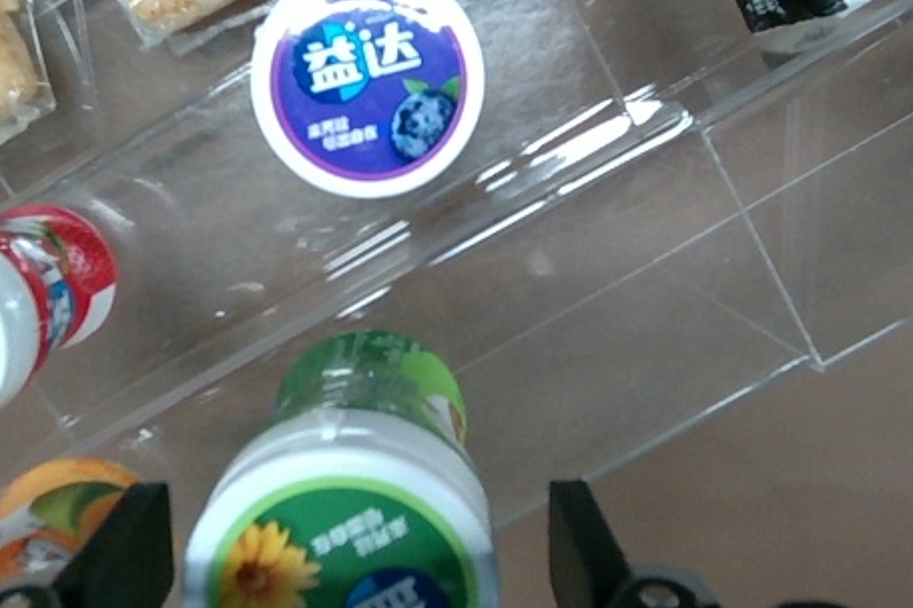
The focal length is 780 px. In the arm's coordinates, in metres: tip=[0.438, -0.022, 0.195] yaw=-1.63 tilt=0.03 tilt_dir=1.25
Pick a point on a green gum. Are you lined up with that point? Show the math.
Green gum: at (342, 584)
Spot straight below the gripper: (365, 499)
Error right in the image ~ -0.002 m
Error up in the image ~ -0.002 m
Image right, in the arm's axes = (cos(yaw), sin(yaw)) = (cos(-1.63), sin(-1.63)) = (-0.059, -0.998)
Image up, in the arm's axes = (-sin(yaw), cos(yaw)) = (0.998, -0.059)
Move = error right * image right + error up * image up = -0.002 * (-0.059, -0.998) + (-0.002) * (0.998, -0.059) = (-0.002, 0.002) m
New position = tip + move = (0.438, -0.022) + (-0.002, 0.002) = (0.436, -0.020) m
Length of the move = sqrt((-0.002)**2 + 0.002**2) = 0.003 m
Lined up (within 0.02 m)? 0.003 < 0.02, so yes
